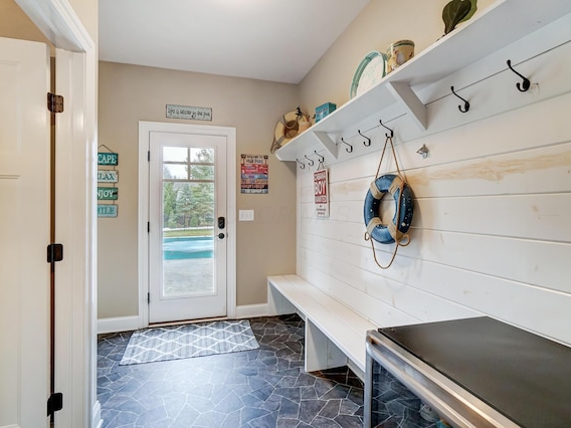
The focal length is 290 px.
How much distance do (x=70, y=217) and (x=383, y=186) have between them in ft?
5.44

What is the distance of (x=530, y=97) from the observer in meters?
1.01

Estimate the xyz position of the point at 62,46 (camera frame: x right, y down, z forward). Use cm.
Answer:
(-109, -82, 143)

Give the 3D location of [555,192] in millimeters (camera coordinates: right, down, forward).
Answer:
(863, -69, 937)

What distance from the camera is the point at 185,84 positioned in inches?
123

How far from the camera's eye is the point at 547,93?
3.13 feet

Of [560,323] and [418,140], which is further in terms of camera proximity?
[418,140]

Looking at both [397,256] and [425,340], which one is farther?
[397,256]

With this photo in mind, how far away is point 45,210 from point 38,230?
10 centimetres

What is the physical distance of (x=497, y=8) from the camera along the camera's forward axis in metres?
0.88

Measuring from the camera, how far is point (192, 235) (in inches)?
123

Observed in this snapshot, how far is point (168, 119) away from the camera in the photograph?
3.07 meters

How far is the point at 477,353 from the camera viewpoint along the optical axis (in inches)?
32.6

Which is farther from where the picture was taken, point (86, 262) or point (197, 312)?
point (197, 312)

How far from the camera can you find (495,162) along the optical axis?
3.71 ft

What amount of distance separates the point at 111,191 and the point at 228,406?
7.41 ft

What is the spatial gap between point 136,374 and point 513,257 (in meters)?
2.48

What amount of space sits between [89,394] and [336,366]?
5.31 feet

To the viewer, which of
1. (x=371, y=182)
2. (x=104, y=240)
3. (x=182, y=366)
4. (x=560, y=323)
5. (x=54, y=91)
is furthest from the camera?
(x=104, y=240)

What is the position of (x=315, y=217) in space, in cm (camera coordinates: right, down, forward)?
(30, 3, 292)

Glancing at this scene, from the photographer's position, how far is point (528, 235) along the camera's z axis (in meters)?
1.01

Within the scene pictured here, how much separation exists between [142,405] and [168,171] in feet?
6.82

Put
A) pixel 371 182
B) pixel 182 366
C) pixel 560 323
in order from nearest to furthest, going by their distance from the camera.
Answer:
pixel 560 323, pixel 371 182, pixel 182 366
